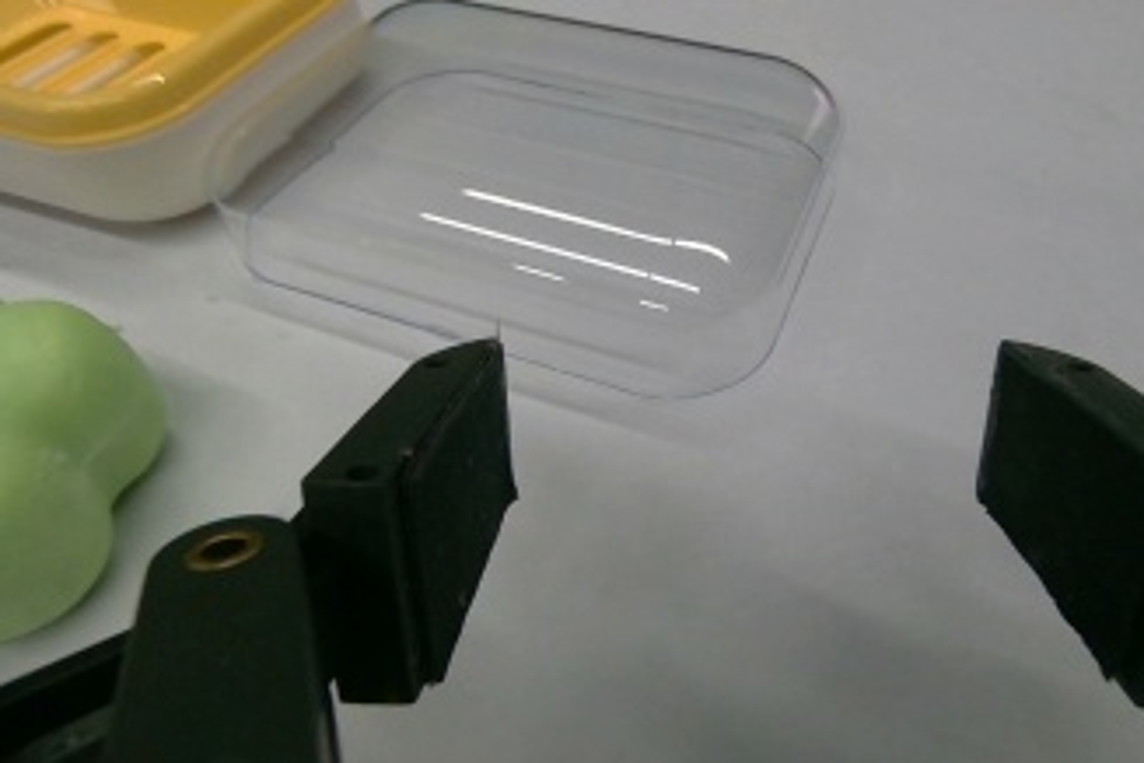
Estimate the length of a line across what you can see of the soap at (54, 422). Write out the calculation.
Real size ≈ 5.0 cm
Edges: (54, 302), (54, 621)
Size in the image = 621 − 302 = 319 px
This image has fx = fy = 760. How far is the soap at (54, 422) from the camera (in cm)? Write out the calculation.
Distance = focal length × real size / size in the image = 760 × 5.0 / 319 = 11.9 cm
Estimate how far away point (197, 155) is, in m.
0.169
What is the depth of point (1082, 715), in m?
0.113
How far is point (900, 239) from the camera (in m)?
0.181
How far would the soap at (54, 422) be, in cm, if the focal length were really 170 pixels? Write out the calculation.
Distance = focal length × real size / size in the image = 170 × 5.0 / 319 = 2.7 cm
